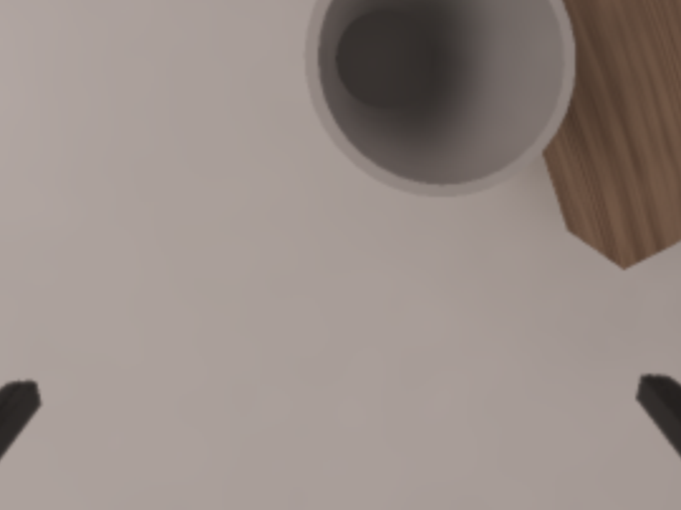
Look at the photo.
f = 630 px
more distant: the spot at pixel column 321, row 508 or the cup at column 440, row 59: spot at pixel column 321, row 508
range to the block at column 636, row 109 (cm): 20.2
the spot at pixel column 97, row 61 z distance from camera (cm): 24.0
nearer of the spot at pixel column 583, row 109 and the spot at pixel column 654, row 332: spot at pixel column 583, row 109
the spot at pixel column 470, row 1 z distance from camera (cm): 17.8
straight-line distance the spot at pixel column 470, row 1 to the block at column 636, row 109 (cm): 7.4
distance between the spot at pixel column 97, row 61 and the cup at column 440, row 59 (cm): 14.0
